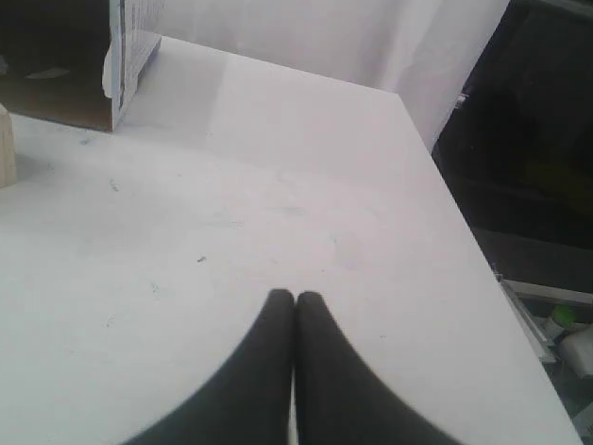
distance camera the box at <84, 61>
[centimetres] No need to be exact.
Maybe 54 centimetres.
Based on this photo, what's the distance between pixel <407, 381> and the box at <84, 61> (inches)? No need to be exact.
They're about 19 inches apart.
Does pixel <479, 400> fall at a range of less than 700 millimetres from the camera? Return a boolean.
True
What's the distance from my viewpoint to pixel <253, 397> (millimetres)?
It's about 72 millimetres away.
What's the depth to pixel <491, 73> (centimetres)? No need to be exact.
About 190 centimetres.
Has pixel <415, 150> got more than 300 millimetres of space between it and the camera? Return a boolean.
True
